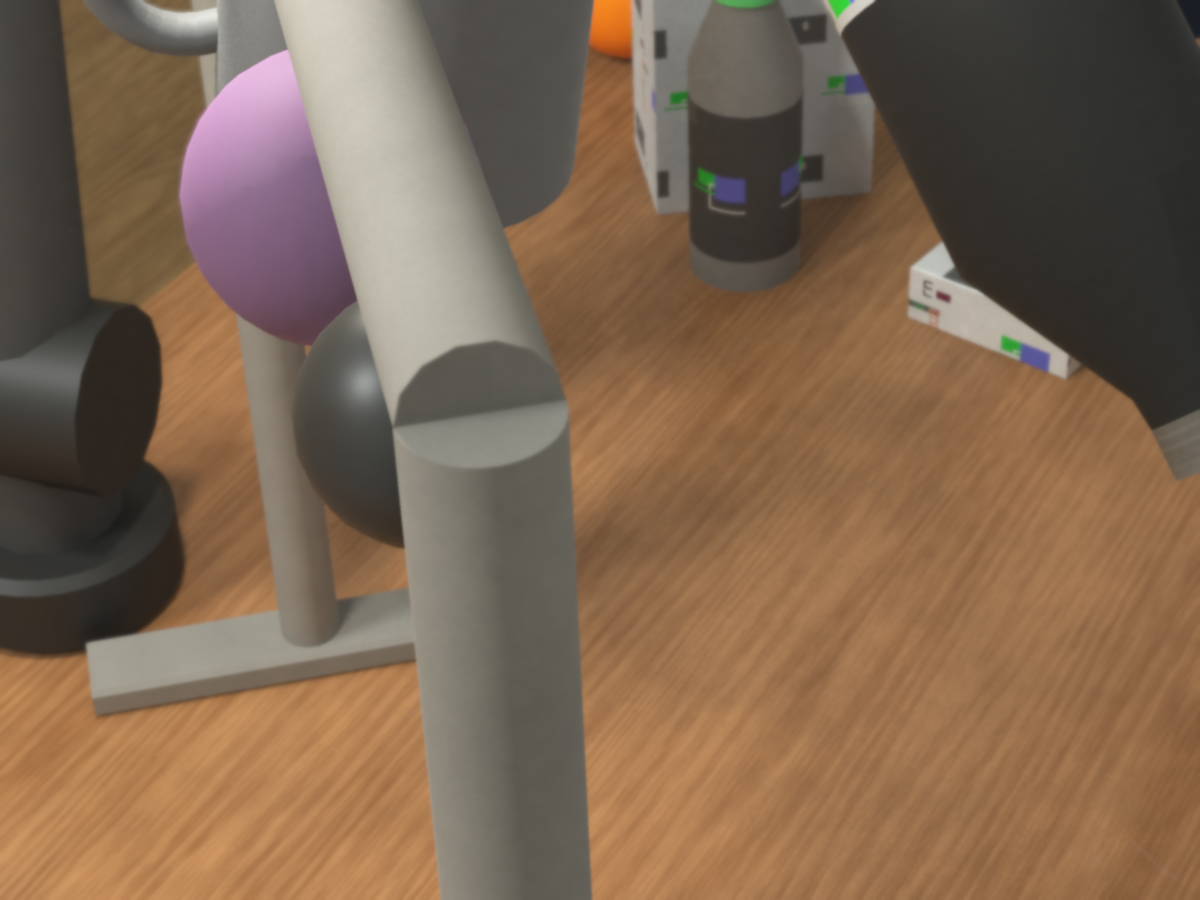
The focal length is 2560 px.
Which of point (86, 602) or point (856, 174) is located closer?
point (86, 602)

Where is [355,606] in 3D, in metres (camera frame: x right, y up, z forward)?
(-0.089, -0.057, 0.933)

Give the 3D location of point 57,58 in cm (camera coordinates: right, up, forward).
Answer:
(-17.9, 12.9, 84.4)

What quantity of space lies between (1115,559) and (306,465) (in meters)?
0.63

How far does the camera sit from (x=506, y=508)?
30.0 centimetres

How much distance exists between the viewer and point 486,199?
1.085ft

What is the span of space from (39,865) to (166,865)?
0.04m

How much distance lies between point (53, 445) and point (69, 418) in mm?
13

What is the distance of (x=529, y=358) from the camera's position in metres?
0.30

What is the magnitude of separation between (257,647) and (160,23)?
383 millimetres

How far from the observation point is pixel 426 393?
0.30 meters

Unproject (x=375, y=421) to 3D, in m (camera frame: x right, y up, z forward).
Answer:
(-0.032, 0.004, 0.361)

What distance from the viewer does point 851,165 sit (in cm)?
115.8

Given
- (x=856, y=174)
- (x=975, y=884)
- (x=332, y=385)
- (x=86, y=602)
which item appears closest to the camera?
(x=332, y=385)

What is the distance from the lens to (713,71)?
104.9 centimetres

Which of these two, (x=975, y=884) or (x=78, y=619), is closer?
(x=975, y=884)

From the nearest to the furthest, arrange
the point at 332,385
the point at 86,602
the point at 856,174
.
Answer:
the point at 332,385, the point at 86,602, the point at 856,174

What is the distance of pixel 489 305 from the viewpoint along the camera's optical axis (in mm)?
304

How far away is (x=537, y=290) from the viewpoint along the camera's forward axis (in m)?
1.11

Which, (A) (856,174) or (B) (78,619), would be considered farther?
(A) (856,174)

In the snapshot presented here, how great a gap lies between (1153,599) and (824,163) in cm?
30.1

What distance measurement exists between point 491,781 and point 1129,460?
0.72 metres

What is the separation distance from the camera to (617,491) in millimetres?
1001
